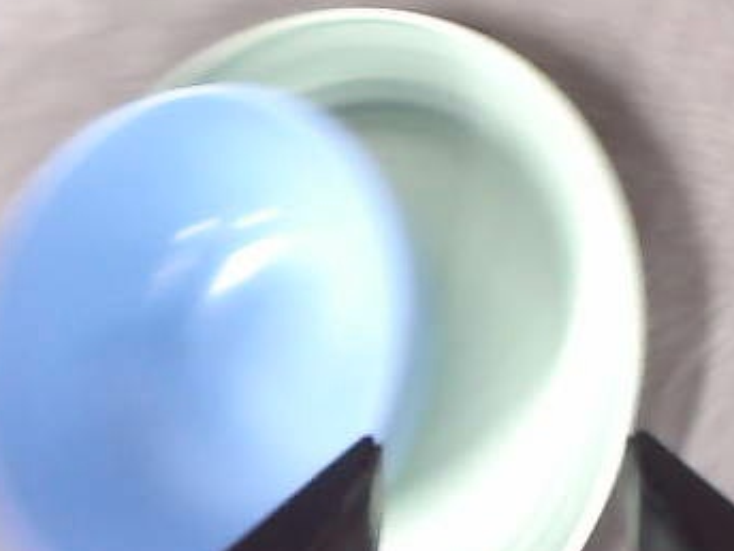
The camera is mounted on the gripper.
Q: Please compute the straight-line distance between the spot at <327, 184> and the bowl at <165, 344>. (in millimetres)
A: 74
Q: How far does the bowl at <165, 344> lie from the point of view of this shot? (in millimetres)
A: 307
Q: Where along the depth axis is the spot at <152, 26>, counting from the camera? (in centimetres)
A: 37.0
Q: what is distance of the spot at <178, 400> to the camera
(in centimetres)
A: 30.3
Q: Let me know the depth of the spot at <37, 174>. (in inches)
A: 14.9
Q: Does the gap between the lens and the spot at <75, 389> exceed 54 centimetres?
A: no
